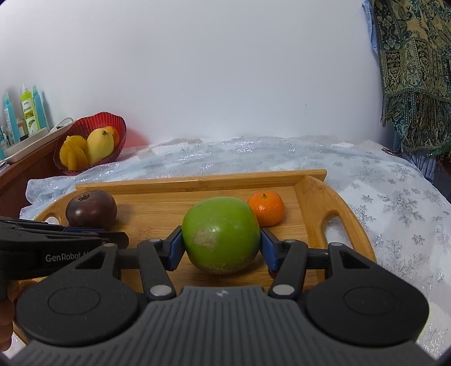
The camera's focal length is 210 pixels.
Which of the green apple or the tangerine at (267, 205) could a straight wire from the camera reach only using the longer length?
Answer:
The tangerine.
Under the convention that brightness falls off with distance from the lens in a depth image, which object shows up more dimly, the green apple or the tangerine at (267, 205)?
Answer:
The tangerine.
